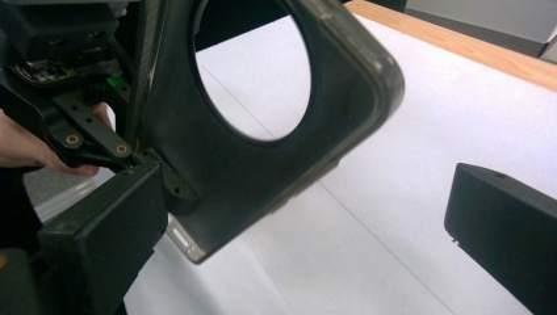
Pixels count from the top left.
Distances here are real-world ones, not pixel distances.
[request] How much distance lies between point x=68, y=85 and point x=96, y=278, point to point?
[reply] 14.7 centimeters
[request] How far is point x=258, y=79 from where the picture was taken?
[reply] 42.4 centimeters
[request] What's the camera's distance to point x=208, y=51?
[reply] 49.5 centimeters
[request] Point x=34, y=124 is how far from the camera?
[reply] 15.0 centimeters
[request] Which sits further from the lens, point x=477, y=252 or point x=68, y=85?
[reply] point x=68, y=85
[request] Please determine how far apart point x=293, y=99 and point x=258, y=79 are.
[reply] 7.4 centimeters
[request] I'm trying to figure out if point x=293, y=99 or point x=96, y=278 is closer to the camera. Which?
[reply] point x=96, y=278
